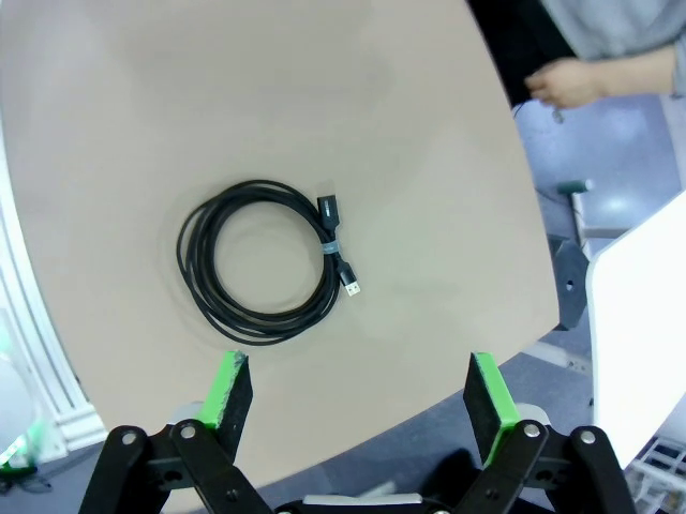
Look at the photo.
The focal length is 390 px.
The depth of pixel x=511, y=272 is 47.5 centimetres.
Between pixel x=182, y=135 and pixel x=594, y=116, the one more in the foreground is pixel x=182, y=135.
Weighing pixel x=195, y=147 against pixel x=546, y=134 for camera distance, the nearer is pixel x=195, y=147.
